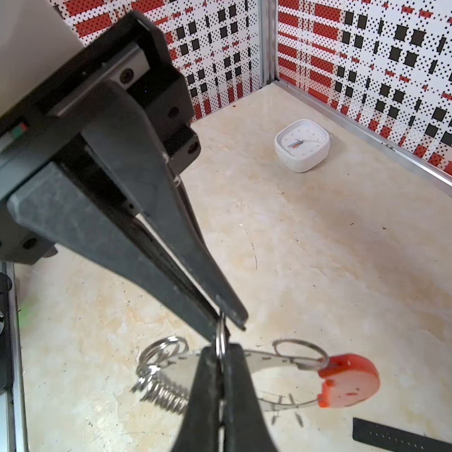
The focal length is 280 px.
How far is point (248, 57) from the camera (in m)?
0.757
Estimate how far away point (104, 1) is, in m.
0.525
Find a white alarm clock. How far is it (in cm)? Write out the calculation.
Pixel: (302, 143)
Edge pixels: (280, 160), (325, 130)
Size in the image = sqrt((325 - 280)**2 + (160 - 130)**2) = 54 px
True size ~ 9.9 cm
Depth = focal length * true size / size in the image = 280 * 9.9 / 54 = 51.3 cm
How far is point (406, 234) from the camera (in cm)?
43.6
